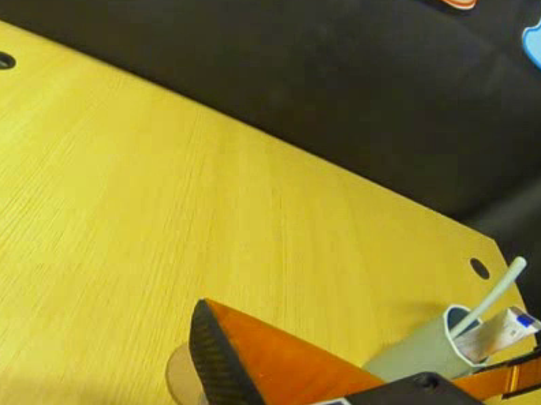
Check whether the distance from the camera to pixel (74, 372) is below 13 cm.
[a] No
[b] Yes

a

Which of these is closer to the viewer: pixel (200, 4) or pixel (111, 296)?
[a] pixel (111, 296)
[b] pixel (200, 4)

a

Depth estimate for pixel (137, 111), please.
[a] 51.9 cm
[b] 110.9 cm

a

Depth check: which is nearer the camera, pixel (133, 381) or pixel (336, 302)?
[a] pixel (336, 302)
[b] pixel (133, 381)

b

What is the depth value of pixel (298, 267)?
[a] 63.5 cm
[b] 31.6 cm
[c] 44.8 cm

c

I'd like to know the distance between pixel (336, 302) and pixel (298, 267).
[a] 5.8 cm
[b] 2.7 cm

a

